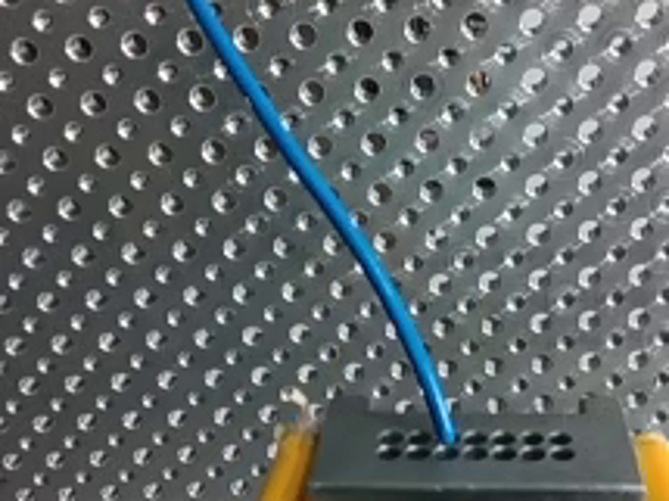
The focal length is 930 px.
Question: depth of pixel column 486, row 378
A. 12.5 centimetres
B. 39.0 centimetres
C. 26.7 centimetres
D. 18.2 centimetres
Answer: B

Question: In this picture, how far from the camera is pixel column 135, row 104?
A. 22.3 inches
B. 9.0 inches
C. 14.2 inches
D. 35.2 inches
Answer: C

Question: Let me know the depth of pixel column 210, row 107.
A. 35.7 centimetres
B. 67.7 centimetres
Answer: A

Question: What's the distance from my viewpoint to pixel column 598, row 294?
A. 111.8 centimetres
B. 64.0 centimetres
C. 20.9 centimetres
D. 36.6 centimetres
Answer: D

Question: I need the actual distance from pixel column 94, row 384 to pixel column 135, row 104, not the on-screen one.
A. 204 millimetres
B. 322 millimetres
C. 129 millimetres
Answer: C

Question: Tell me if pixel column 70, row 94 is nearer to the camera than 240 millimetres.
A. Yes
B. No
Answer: B

